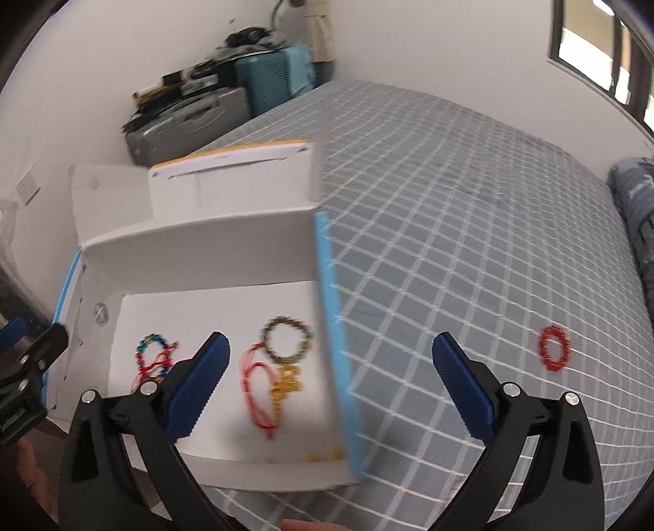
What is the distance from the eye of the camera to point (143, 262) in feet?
0.828

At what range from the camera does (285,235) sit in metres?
0.256

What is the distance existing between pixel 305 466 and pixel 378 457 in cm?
7.4

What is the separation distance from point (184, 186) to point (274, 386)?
39.8 cm

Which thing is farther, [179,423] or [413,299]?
[413,299]

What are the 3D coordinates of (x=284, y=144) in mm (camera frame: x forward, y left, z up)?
(417, 90, 223)

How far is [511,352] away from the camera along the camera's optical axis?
0.851 feet

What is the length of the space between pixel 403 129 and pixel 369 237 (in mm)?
528

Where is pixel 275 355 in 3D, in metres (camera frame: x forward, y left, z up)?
(0.264, 0.065, -0.100)

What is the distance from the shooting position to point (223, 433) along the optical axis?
0.675 ft

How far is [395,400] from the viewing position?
0.235 metres

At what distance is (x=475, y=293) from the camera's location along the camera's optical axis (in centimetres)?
32.3

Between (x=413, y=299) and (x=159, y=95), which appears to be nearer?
(x=413, y=299)

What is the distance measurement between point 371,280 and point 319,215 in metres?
0.136

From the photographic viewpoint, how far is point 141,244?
0.751 feet

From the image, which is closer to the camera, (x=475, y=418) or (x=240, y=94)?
(x=475, y=418)

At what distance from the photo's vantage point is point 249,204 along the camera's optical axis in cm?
43.7
